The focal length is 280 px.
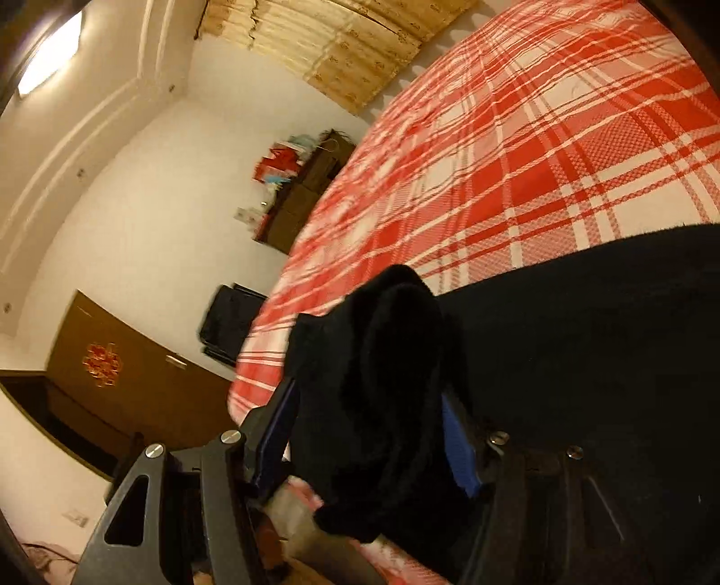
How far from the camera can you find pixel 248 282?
2.272 metres

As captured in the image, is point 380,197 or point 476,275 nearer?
point 476,275

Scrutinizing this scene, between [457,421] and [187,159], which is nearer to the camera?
[457,421]

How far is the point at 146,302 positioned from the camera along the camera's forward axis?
5.999 feet

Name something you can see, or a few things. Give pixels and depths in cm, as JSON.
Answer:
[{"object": "black pants", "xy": [396, 360], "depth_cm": 12.0}, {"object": "brown cabinet", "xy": [135, 387], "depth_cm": 151.0}]

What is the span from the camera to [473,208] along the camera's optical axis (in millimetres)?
176

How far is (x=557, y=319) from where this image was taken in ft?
0.287

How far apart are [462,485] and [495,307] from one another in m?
0.083

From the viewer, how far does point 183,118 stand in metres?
2.049

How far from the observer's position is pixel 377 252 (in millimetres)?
283

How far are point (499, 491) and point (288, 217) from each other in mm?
2137

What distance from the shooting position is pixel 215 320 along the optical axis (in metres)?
2.002

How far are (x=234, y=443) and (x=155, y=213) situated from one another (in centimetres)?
276.6

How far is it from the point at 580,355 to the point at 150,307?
2580 mm

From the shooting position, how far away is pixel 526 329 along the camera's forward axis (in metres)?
0.100

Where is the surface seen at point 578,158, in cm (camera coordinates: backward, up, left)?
(-10.2, 8.4, -12.0)

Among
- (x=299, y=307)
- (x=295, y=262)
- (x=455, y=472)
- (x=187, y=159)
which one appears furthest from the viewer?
(x=187, y=159)

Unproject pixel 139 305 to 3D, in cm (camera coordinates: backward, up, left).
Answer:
(-179.3, 3.2, 190.1)
